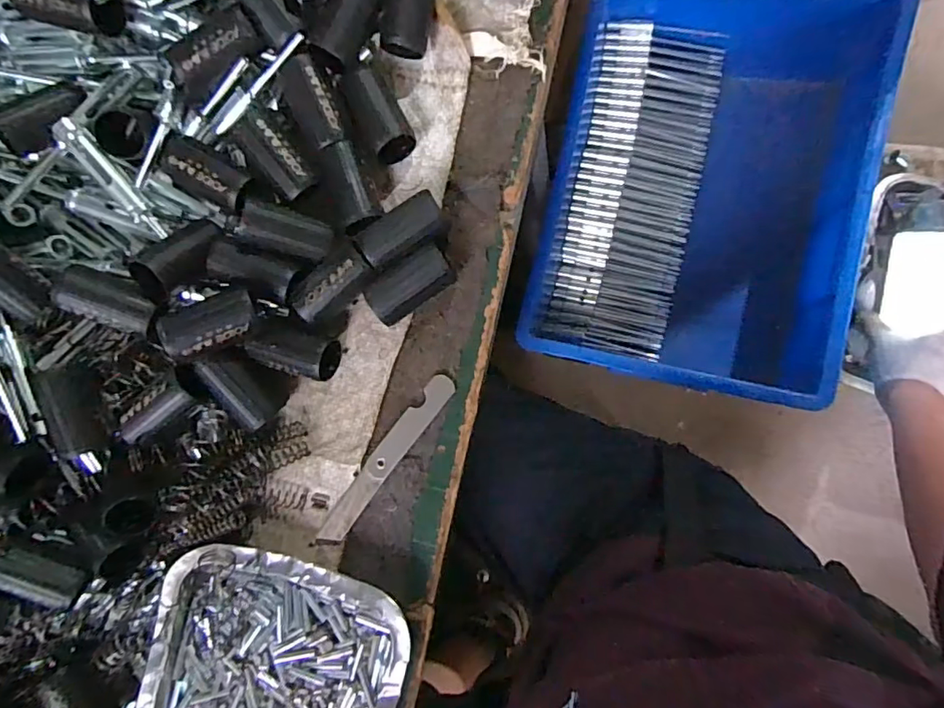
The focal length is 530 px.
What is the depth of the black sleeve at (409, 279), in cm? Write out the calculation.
Edge pixels: (371, 310), (445, 257)
Real size ~ 6.5 cm
Size in the image = sqrt((445 - 371)**2 + (310 - 257)**2) = 91 px
Distance from the camera = focal length * real size / size in the image = 530 * 6.5 / 91 = 37.9 cm
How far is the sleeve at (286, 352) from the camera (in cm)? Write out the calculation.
Edge pixels: (248, 332), (336, 371)
Real size ~ 7.0 cm
Size in the image = sqrt((336 - 248)**2 + (371 - 332)**2) = 96 px
Distance from the camera = focal length * real size / size in the image = 530 * 7.0 / 96 = 38.6 cm
